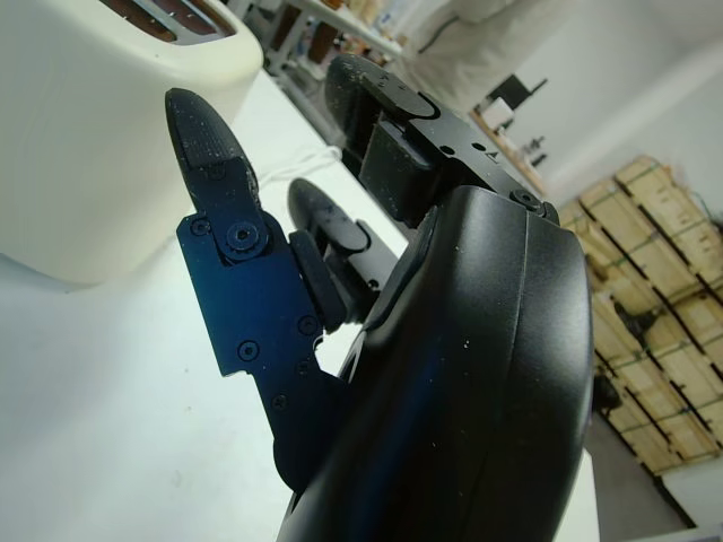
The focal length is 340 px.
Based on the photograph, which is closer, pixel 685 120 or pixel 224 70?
pixel 224 70

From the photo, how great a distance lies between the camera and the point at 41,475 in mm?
153

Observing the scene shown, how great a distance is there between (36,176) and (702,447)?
3.866 m

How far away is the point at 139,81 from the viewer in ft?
0.416

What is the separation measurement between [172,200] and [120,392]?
0.379 feet

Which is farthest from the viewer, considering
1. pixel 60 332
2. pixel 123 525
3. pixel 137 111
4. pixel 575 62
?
pixel 575 62

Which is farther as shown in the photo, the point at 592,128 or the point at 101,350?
the point at 592,128

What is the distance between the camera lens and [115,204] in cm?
16.7

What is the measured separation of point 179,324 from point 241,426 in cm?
8.4

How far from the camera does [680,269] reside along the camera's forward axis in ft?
7.404

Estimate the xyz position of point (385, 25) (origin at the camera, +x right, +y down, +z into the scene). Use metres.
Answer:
(0.165, -1.168, 1.641)

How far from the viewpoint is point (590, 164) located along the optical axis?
2860 millimetres

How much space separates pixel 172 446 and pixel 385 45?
5.985 feet

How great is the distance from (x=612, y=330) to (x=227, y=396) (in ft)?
10.342

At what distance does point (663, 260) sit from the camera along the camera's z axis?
2.297 metres

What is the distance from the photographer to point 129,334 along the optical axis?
0.217m

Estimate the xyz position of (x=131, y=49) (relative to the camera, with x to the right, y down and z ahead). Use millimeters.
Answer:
(-79, -78, 121)

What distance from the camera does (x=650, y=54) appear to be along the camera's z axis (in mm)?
2584

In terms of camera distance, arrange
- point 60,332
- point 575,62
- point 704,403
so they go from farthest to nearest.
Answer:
point 575,62
point 704,403
point 60,332

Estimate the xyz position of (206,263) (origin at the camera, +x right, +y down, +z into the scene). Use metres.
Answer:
(-0.032, -0.001, 0.075)

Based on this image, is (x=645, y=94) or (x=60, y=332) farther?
(x=645, y=94)

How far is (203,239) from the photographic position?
0.076 metres

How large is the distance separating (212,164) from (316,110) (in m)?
2.720
